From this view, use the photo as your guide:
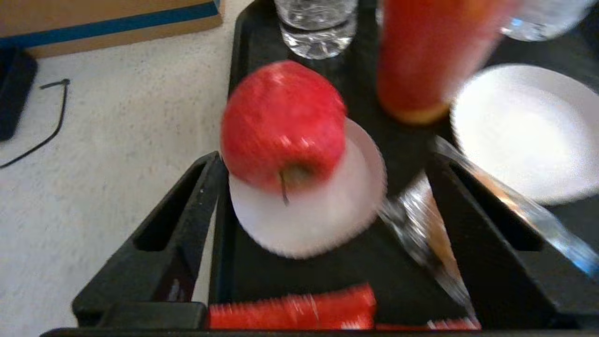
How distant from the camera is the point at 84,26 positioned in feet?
0.942

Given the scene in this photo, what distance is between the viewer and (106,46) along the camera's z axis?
0.308 metres

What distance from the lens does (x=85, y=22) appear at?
28.4cm

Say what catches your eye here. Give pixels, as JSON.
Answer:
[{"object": "apple", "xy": [283, 124]}]

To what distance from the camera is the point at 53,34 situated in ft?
0.955

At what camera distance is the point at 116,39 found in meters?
0.303
